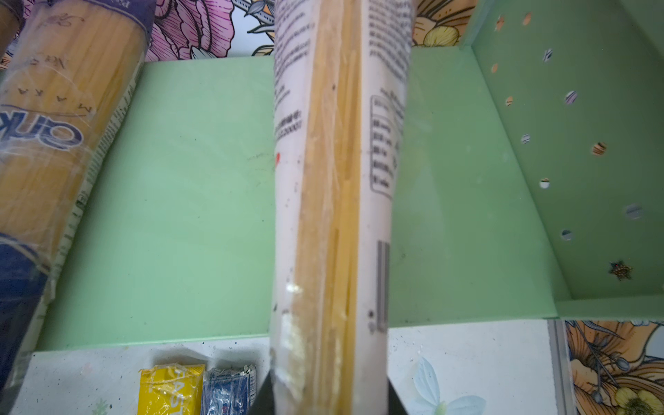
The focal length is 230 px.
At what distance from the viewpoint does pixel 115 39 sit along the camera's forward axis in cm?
16.3

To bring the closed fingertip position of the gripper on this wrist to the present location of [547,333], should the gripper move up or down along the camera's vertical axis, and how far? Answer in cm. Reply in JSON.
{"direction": "down", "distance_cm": 11.9}

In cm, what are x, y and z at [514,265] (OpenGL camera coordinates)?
(10.7, -2.4, -13.1)

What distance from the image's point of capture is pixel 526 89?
0.145 metres

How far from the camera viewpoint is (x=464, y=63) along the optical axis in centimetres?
18.5

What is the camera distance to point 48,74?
138 mm

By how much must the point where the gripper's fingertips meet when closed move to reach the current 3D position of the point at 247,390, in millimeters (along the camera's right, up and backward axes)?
(-105, -167, -223)

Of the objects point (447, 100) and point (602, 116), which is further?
point (447, 100)

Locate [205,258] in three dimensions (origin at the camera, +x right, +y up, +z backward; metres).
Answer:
(-0.068, -0.021, -0.133)

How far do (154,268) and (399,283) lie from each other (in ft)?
0.451

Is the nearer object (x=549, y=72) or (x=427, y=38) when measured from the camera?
(x=549, y=72)

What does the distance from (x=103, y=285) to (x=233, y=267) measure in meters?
0.071

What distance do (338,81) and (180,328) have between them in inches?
5.20

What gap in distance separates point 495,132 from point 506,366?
0.366 m

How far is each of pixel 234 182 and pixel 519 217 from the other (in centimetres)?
17.8

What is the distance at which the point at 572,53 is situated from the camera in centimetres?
11.8

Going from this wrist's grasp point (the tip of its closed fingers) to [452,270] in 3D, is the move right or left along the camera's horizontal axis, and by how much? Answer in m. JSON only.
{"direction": "right", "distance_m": 0.072}

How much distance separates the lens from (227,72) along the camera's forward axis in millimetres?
183

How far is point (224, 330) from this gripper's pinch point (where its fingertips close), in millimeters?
58

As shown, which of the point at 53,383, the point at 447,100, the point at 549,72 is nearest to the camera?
the point at 549,72

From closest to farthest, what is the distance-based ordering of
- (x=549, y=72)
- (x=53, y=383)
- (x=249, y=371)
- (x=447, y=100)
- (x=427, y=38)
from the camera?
(x=549, y=72)
(x=447, y=100)
(x=427, y=38)
(x=249, y=371)
(x=53, y=383)

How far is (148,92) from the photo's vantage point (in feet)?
0.579

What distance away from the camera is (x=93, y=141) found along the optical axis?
0.143 metres

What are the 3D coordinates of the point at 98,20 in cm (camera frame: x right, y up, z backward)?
(-15.6, 12.9, -16.1)

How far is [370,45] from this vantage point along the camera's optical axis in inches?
3.20

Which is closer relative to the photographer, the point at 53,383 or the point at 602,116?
the point at 602,116

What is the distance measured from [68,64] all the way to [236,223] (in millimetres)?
140
